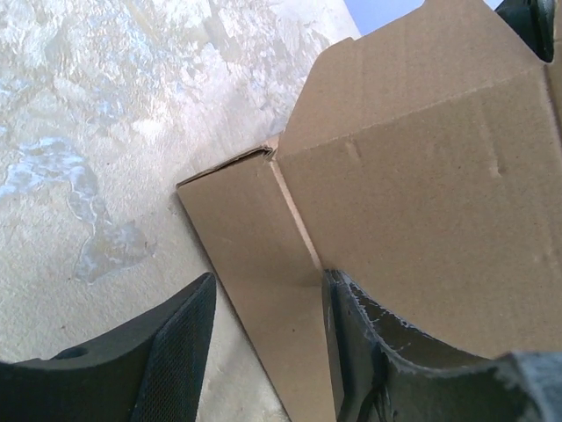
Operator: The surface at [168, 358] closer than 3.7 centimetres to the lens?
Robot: no
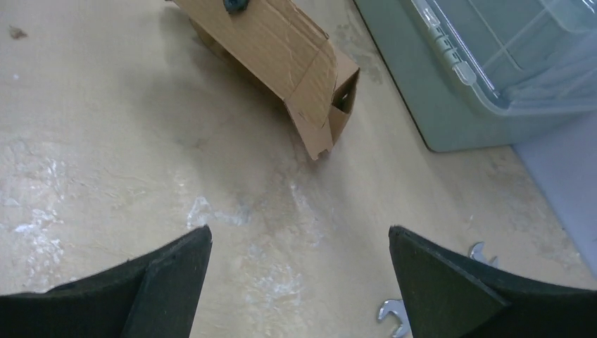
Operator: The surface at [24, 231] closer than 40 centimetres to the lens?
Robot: yes
